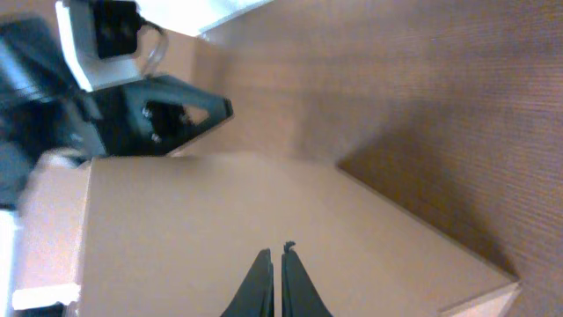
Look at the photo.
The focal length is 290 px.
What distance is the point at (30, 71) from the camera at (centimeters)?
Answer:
23.5 cm
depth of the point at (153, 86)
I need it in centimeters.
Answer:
22.2 cm
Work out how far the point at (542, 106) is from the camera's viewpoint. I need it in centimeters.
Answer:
17.4 cm
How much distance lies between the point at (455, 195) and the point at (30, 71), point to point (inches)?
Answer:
13.9 in
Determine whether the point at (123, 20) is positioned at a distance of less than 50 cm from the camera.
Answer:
yes
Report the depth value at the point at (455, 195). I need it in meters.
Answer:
0.213 m
